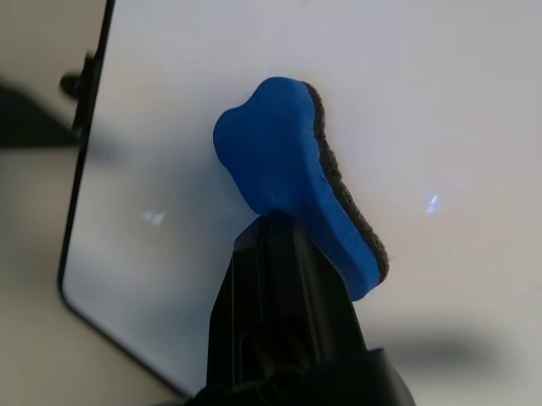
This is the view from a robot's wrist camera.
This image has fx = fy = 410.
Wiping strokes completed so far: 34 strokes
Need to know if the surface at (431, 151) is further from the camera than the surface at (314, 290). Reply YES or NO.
YES
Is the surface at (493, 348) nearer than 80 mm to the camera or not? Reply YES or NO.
NO
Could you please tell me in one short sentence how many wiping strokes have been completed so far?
So far, 34 wiping strokes have been completed.
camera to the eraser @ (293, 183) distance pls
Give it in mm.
127 mm
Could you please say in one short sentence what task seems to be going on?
The gripper seems to be wiping a whiteboard with an eraser.
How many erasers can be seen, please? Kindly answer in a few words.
Just one eraser.
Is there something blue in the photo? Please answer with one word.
Yes
